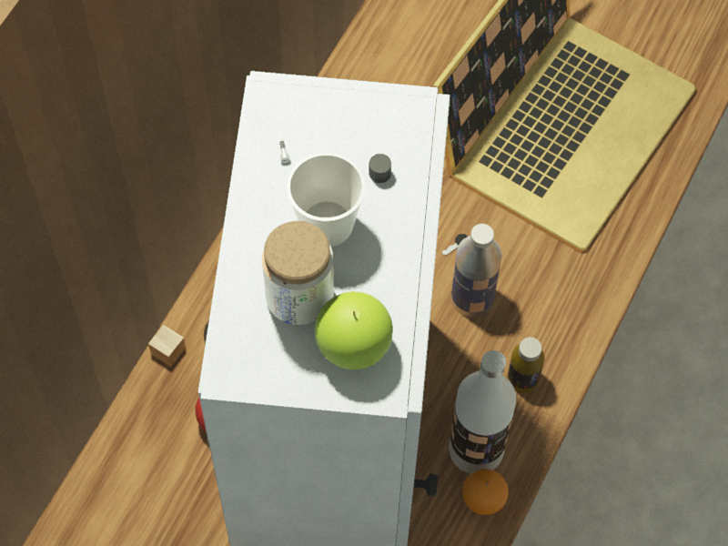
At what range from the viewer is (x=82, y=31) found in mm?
2352

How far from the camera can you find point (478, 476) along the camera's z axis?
223.7cm

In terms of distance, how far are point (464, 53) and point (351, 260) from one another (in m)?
0.658

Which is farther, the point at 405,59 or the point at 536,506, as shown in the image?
the point at 536,506

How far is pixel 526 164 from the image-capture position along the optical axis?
2.501 m

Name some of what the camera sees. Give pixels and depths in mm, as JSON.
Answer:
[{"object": "laptop", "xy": [553, 116], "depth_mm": 2539}, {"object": "cube", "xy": [166, 345], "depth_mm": 2337}]

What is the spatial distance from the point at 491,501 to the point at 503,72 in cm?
66.0

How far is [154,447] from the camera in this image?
7.569ft

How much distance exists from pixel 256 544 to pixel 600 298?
2.085ft

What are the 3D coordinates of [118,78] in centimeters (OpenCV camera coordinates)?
(-37.4, -29.6, 254.7)

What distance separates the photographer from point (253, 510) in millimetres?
2014

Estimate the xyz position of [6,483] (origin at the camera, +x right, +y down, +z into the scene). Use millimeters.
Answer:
(-610, 360, 2854)

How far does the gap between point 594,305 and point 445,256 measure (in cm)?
22.8

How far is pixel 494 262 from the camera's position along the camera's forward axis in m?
2.274

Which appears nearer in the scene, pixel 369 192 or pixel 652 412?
pixel 369 192

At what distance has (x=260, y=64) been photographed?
10.336ft

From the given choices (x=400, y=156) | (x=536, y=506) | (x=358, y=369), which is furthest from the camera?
(x=536, y=506)

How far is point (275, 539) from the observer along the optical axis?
2.106m
